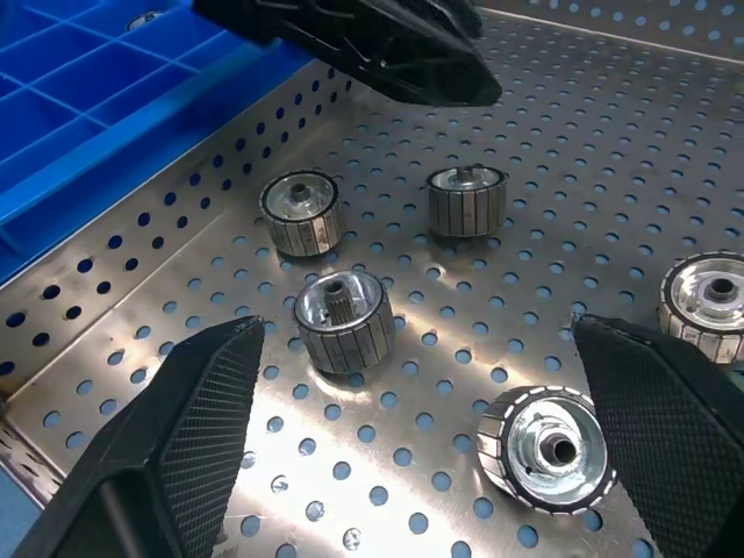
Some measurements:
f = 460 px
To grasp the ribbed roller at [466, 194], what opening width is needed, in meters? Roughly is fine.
0.04 m
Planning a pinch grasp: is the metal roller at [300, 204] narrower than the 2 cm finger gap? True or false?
false
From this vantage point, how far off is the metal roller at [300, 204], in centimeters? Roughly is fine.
23 cm
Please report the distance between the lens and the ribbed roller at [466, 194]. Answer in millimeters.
223 mm
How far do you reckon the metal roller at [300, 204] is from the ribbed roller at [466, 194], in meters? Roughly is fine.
0.08 m
